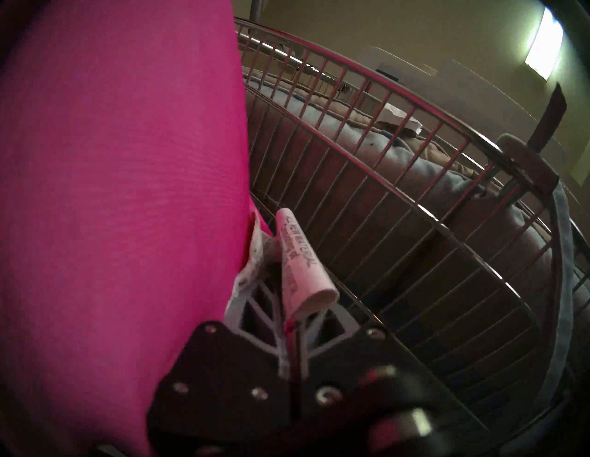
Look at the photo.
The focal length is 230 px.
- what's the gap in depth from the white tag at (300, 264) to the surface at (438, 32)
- roughly 126.2 cm
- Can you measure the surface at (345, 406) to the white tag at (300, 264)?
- roughly 5.1 cm
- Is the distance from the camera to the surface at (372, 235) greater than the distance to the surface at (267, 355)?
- yes
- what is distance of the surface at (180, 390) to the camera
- roughly 5.1 cm
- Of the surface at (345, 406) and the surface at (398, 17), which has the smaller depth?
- the surface at (345, 406)
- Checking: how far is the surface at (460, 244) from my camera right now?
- roughly 13.5 cm
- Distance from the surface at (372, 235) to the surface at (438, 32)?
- roughly 217.8 cm
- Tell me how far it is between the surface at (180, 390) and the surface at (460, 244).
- roughly 16.2 cm
